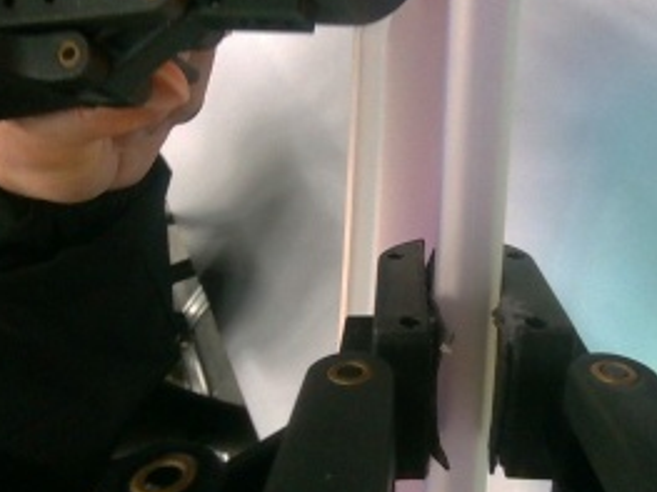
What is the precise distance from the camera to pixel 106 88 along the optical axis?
123mm

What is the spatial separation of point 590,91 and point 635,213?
5.4 cm

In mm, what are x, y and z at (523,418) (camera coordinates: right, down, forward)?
(28, 25, 75)

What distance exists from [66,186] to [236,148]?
192 mm

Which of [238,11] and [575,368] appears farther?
[238,11]

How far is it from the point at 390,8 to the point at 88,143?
10.9cm

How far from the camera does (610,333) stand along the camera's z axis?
17.5cm

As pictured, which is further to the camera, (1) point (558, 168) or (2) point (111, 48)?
(1) point (558, 168)

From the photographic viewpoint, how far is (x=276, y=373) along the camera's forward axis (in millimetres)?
301

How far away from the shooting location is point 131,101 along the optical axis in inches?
5.08

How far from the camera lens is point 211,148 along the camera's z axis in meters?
0.410

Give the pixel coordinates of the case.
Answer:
(478, 148)

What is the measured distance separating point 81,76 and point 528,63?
0.586 ft

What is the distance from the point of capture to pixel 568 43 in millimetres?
213

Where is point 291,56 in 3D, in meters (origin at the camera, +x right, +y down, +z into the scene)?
(-0.023, -0.123, 0.361)

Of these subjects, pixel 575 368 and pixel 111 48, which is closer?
pixel 575 368

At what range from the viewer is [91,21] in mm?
119

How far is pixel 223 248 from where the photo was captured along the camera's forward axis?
366 millimetres
